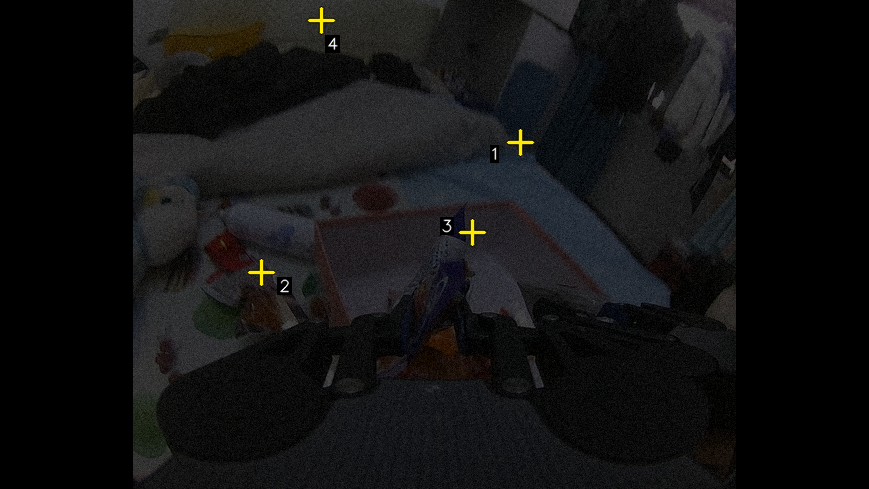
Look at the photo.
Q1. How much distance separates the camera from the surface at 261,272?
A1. 35 centimeters.

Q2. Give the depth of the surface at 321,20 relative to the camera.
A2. The surface at 321,20 sits about 123 centimeters away.

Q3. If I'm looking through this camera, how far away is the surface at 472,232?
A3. I'd say 49 centimeters.

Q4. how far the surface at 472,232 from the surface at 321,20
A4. The distance is about 168 centimeters.

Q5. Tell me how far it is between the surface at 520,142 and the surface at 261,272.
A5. Straight line: 168 centimeters.

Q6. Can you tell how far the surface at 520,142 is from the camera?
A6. I'd say 167 centimeters.

